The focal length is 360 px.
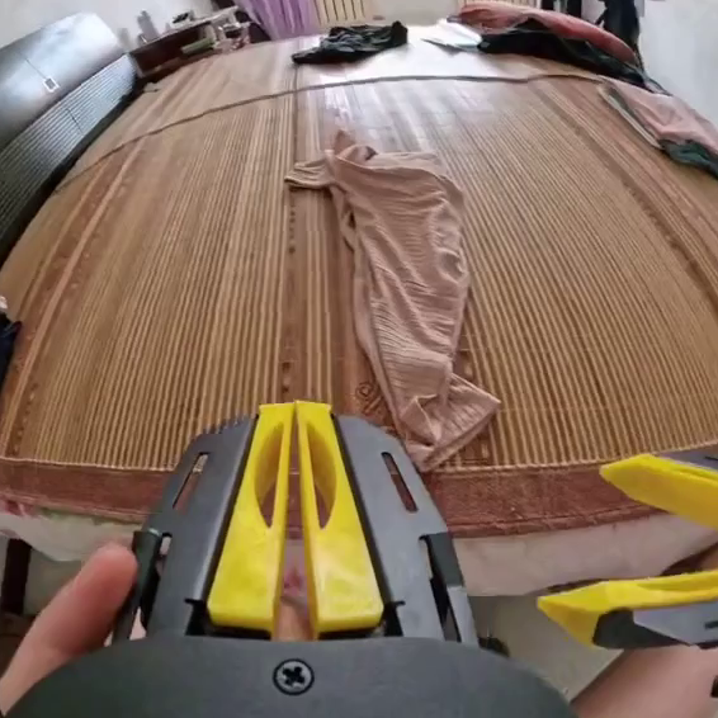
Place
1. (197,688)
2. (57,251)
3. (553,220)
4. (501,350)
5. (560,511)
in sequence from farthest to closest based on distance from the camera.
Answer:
(57,251), (553,220), (501,350), (560,511), (197,688)

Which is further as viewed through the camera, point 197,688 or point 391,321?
point 391,321

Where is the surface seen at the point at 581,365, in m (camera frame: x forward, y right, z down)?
(0.418, 0.285, 0.002)

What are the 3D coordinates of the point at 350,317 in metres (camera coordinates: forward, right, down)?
(0.484, -0.010, -0.056)

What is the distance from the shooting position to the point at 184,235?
0.632m

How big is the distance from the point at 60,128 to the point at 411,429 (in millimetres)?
1936

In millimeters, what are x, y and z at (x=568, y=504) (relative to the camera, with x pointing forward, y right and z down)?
(333, 231, 145)

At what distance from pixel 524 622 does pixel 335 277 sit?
979 millimetres

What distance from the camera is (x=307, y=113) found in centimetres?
85.5

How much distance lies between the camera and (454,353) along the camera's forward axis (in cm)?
43.8

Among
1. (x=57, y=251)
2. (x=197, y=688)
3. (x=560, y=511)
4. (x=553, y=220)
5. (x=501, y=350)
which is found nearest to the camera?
(x=197, y=688)

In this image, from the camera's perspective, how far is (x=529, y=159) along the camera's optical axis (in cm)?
65.9

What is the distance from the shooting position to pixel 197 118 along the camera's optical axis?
96.9 centimetres

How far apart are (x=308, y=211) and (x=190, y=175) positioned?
0.391 metres

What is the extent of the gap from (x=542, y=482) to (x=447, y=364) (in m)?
0.172

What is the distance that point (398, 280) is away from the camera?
0.507 metres

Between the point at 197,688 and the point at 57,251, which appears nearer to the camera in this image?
the point at 197,688

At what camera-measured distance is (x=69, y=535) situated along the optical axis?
0.378 metres

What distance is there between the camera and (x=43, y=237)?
807 millimetres

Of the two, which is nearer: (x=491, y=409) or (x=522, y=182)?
(x=491, y=409)

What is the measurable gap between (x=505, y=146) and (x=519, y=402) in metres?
0.600

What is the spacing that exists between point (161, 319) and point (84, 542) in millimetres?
380

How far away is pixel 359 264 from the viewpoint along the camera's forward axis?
0.530 meters
